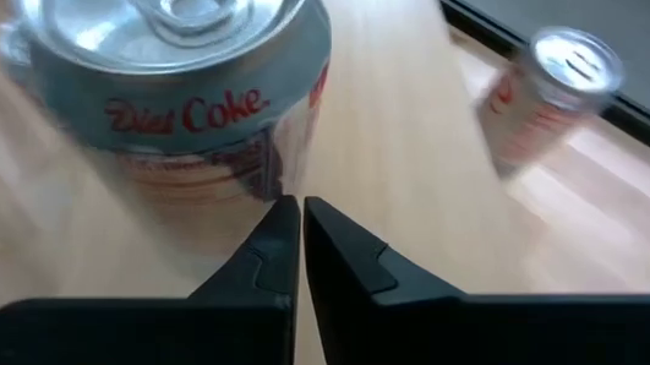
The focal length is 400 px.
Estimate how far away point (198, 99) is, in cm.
8.6
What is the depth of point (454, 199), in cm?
18.3
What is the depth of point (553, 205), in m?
0.339
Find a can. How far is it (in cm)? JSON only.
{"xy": [555, 88], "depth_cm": 25.3}
